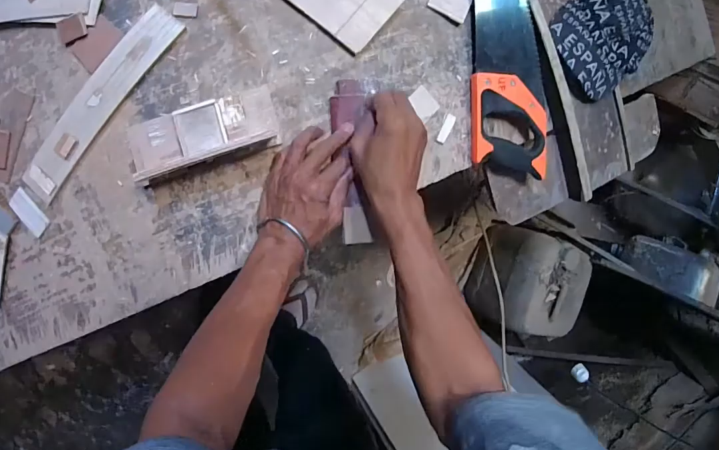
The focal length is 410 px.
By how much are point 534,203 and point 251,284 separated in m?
0.447

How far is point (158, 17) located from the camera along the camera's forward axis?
39.5 centimetres

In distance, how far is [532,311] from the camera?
1.069m

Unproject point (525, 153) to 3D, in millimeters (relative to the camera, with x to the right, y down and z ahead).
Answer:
(234, -99, 541)

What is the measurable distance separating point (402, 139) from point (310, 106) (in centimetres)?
13.3

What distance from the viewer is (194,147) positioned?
0.424 meters

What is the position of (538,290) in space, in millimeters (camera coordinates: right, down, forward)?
(501, 185, 1062)

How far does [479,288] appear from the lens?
1.287 metres

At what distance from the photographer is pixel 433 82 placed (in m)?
0.515

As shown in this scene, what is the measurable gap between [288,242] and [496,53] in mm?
370

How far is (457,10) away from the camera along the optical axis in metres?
0.499

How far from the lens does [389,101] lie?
422 millimetres

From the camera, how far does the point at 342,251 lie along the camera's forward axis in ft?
4.209

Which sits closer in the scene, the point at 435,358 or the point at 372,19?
the point at 435,358

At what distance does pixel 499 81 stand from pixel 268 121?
0.307 m

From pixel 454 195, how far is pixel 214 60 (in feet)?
3.199

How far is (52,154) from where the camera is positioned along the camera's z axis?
38.8 centimetres

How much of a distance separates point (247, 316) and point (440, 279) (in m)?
0.186

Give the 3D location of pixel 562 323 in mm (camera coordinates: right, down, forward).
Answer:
(614, 299, 1109)

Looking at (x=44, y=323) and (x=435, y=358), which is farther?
(x=44, y=323)
